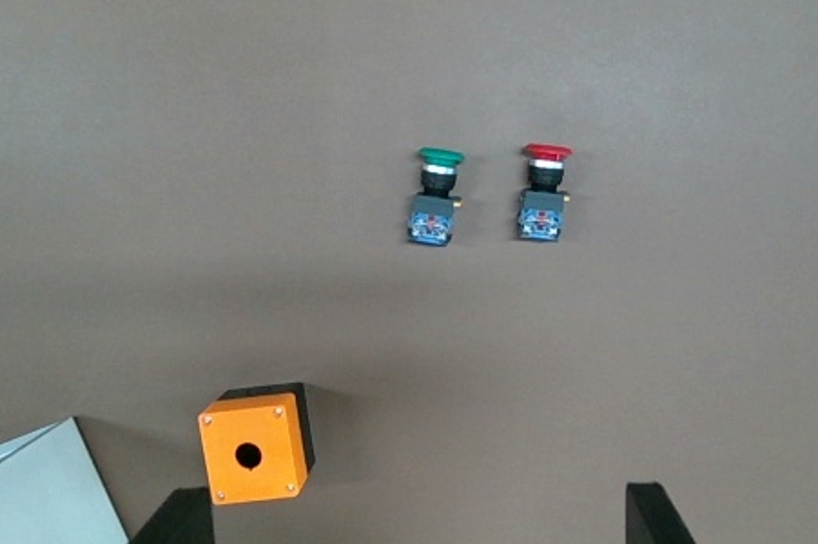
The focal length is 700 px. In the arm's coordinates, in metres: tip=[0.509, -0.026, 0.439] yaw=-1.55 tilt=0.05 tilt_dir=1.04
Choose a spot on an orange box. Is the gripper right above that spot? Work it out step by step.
Orange box: pixel (254, 430)
Going straight down, the gripper lands at: (469, 263)
Error right in the image ≈ -0.173 m
Error up in the image ≈ -0.125 m
Image right, in the arm's axes = (cos(yaw), sin(yaw)) = (cos(-1.55), sin(-1.55)) = (0.021, -1.000)
Image up, in the arm's axes = (-sin(yaw), cos(yaw)) = (1.000, 0.021)
Move = error right * image right + error up * image up = -0.173 * (0.021, -1.000) + (-0.125) * (1.000, 0.021) = (-0.129, 0.170) m
Goal = tip + move = (0.509, -0.026) + (-0.129, 0.170) = (0.380, 0.144) m
Distance to move = sqrt((-0.129)^2 + 0.170^2) = 0.213 m
Lined up (within 0.02 m)? 0.213 >= 0.02, so no
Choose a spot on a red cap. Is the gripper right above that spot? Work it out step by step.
Red cap: pixel (541, 149)
Going straight down, the gripper lands at: (469, 263)
Error right in the image ≈ 0.060 m
Error up in the image ≈ 0.096 m
Image right, in the arm's axes = (cos(yaw), sin(yaw)) = (cos(-1.55), sin(-1.55)) = (0.021, -1.000)
Image up, in the arm's axes = (-sin(yaw), cos(yaw)) = (1.000, 0.021)
Move = error right * image right + error up * image up = 0.060 * (0.021, -1.000) + 0.096 * (1.000, 0.021) = (0.097, -0.058) m
Goal = tip + move = (0.509, -0.026) + (0.097, -0.058) = (0.606, -0.084) m
Distance to move = sqrt(0.097^2 + (-0.058)^2) = 0.113 m
Lined up (within 0.02 m)? 0.113 >= 0.02, so no
